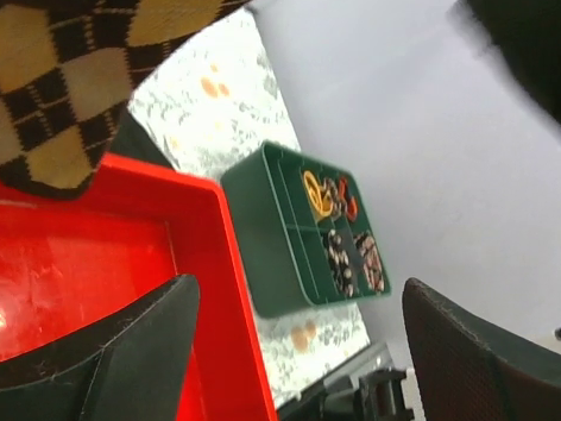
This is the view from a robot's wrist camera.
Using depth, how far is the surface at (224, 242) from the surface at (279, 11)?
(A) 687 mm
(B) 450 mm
A
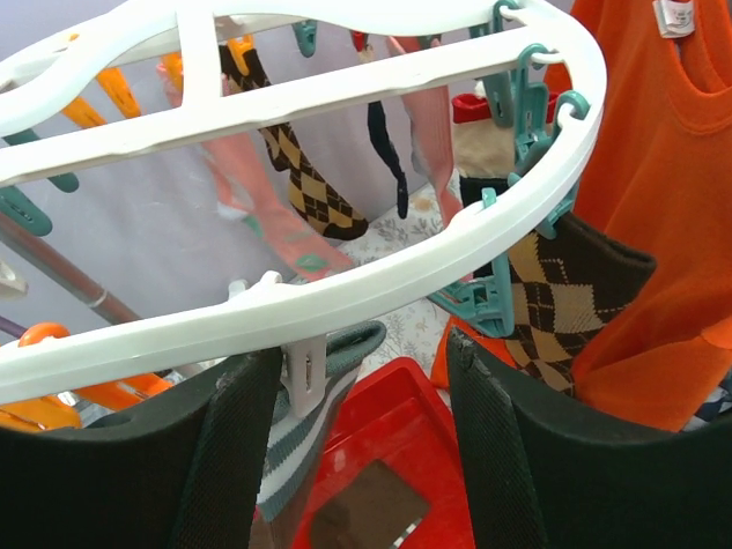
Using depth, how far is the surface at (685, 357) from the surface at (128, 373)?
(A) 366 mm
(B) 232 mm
B
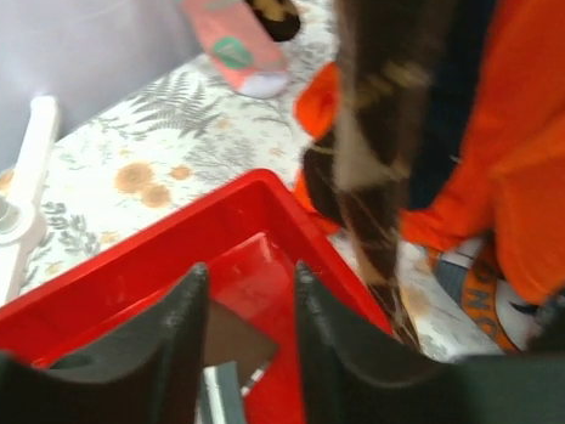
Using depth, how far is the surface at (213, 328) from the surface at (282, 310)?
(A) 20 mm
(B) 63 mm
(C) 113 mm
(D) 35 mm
B
